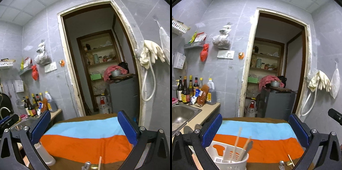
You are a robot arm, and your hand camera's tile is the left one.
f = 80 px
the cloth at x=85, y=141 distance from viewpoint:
34 cm
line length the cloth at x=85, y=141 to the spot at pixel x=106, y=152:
13 cm
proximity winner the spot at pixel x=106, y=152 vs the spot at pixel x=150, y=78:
The spot at pixel x=106, y=152
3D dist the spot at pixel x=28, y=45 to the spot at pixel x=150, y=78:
163 cm
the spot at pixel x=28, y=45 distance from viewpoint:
89 cm
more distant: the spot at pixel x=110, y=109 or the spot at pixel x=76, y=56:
The spot at pixel x=76, y=56
